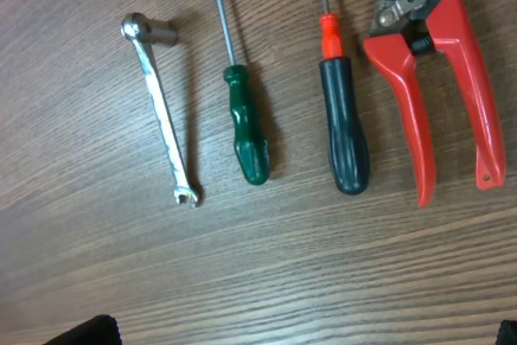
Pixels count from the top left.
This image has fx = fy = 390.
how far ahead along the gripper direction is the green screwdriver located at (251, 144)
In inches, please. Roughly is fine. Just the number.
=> 6
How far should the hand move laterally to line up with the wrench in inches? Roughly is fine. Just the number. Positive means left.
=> 4
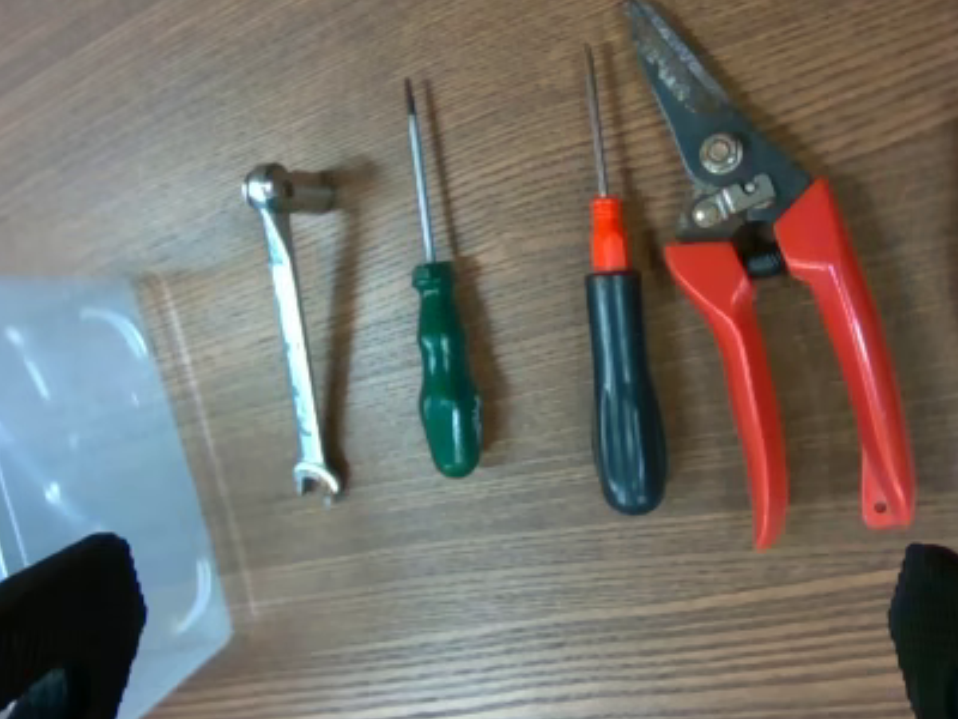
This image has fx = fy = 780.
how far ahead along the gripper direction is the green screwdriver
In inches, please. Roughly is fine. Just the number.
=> 6
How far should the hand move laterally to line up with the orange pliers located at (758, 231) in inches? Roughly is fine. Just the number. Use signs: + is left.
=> -3
